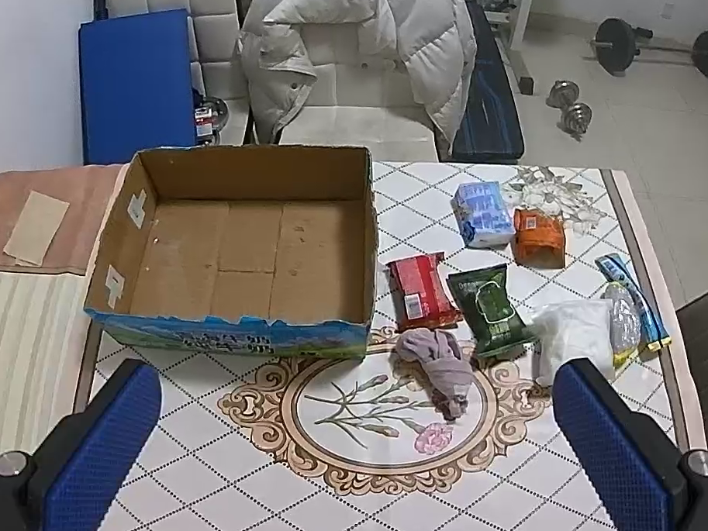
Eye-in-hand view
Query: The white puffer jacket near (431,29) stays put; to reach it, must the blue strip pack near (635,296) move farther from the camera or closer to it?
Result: farther
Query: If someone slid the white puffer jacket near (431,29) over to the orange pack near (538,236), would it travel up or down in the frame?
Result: down
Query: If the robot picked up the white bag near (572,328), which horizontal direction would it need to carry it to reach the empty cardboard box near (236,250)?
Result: left
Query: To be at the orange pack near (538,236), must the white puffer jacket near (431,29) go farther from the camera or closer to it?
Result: closer
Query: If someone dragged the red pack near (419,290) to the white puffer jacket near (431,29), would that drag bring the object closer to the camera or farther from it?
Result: farther
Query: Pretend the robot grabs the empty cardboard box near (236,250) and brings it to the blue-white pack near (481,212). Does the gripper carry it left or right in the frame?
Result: right
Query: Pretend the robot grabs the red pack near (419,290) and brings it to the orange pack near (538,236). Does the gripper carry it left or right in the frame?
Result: right
